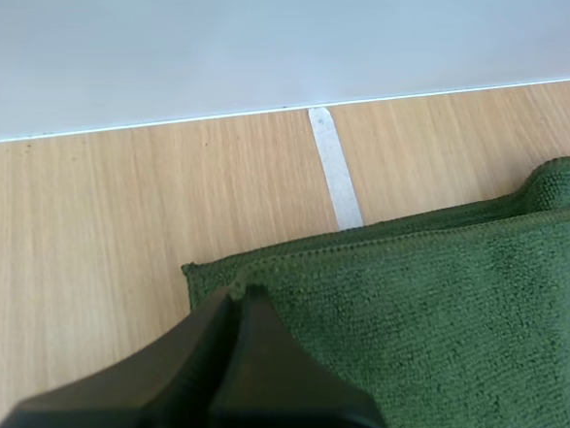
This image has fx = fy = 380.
The z-distance from the camera to the spot at (490,61) is 174 mm.
The distance from the camera to the spot at (302,63) is 141 mm.
In camera coordinates, the spot at (186,5) has a depth of 100 mm.
Out of the spot at (258,277) and the spot at (452,87), the one further from the camera is the spot at (452,87).
The spot at (103,298) has a depth from the camera of 144 mm.
The spot at (133,35) sits 106 mm from the camera.
The actual distance between the spot at (490,61) and the spot at (133,35) is close to 157 mm.
